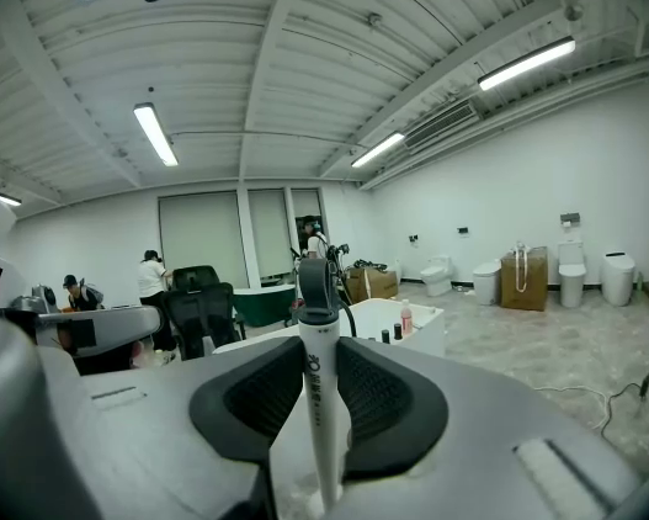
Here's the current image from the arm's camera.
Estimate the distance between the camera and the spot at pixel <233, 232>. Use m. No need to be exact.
About 3.3 metres.
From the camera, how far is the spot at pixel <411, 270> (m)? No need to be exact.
About 3.9 metres.
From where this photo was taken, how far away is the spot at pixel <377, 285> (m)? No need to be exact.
About 3.1 metres.
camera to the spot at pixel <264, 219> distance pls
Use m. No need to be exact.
About 3.6 metres.
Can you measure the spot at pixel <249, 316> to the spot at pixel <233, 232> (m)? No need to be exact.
About 1.6 metres.
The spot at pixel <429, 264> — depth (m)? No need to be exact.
About 3.2 metres.
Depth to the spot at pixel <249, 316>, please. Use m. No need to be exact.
About 2.8 metres.
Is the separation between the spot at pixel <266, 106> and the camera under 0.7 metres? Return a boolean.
False
